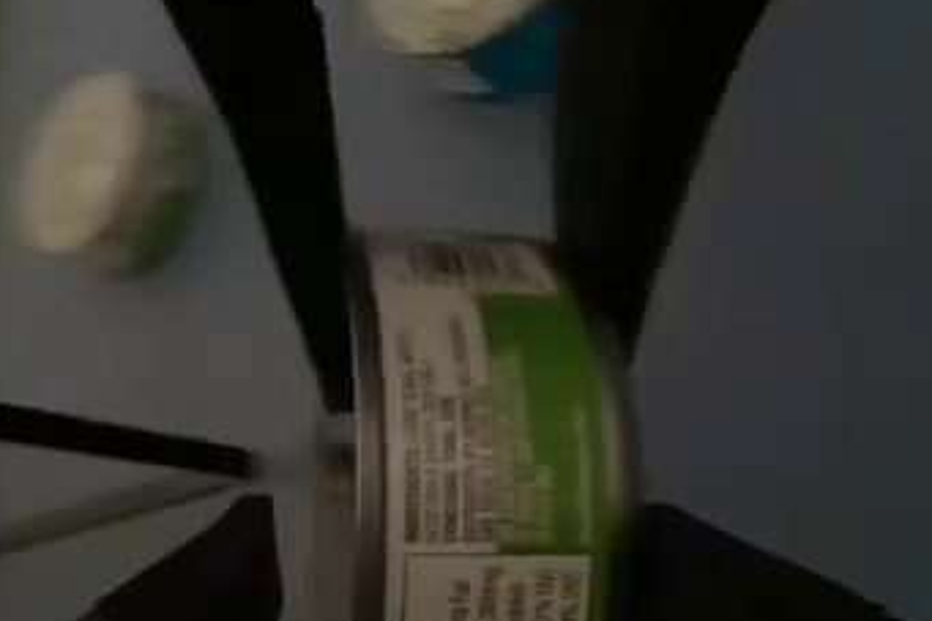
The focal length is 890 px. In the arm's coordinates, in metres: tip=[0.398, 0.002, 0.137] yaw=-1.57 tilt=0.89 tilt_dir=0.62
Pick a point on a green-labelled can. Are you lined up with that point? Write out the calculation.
Green-labelled can: at (471, 512)
Spot straight below the gripper: (470, 550)
Gap right in the image ≈ 0.007 m
Gap up in the image ≈ 0.002 m
Image right, in the arm's axes = (cos(yaw), sin(yaw)) = (cos(-1.57), sin(-1.57)) = (0.001, -1.000)
Image up, in the arm's axes = (-sin(yaw), cos(yaw)) = (1.000, 0.001)
Move = gap right · image right + gap up · image up = 0.007 · (0.001, -1.000) + 0.002 · (1.000, 0.001) = (0.002, -0.007) m
Target = tip + move = (0.398, 0.002) + (0.002, -0.007) = (0.400, -0.005) m
Distance to move = √(0.002² + (-0.007)²) = 0.007 m
Lined up (within 0.02 m)? 0.007 < 0.02, so yes
